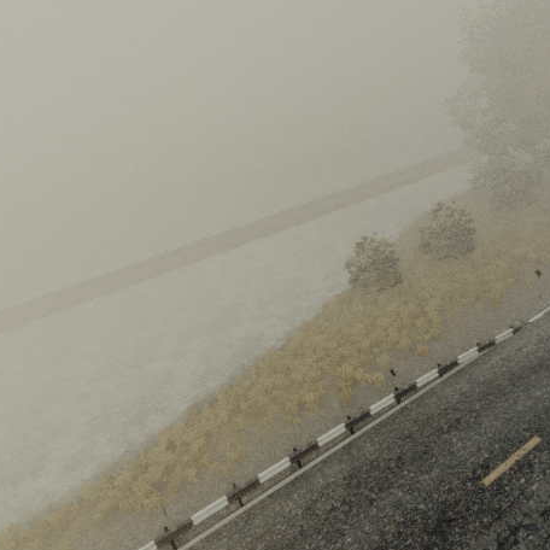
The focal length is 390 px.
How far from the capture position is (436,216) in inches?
887

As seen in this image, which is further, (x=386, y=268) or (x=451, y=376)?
(x=386, y=268)

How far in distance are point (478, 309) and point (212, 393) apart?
12605 millimetres

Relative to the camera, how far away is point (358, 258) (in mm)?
21743

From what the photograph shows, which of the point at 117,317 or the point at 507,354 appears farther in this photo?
the point at 117,317

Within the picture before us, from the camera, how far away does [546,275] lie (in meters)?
18.5

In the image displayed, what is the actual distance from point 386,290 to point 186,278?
2030 centimetres

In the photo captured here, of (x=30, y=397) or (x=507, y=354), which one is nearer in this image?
(x=507, y=354)

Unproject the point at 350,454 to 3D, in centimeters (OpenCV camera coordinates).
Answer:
(237, 551, 1226)

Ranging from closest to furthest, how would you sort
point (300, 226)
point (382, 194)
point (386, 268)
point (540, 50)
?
point (386, 268) < point (540, 50) < point (300, 226) < point (382, 194)

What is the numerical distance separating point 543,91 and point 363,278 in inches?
833

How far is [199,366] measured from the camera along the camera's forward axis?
20.9m

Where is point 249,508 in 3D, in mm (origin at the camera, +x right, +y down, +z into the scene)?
(-708, 6685, 11653)

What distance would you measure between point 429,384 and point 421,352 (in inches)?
75.4

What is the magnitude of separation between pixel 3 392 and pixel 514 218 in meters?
35.0

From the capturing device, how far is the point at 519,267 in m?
20.1

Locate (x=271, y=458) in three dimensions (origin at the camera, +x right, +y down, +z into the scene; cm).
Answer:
(-6, 606, 1326)

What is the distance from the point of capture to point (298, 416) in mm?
14680

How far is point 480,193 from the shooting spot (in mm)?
33035

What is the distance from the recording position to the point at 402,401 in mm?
13765

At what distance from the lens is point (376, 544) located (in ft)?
31.5

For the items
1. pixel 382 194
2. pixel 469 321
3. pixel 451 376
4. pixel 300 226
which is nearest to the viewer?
pixel 451 376
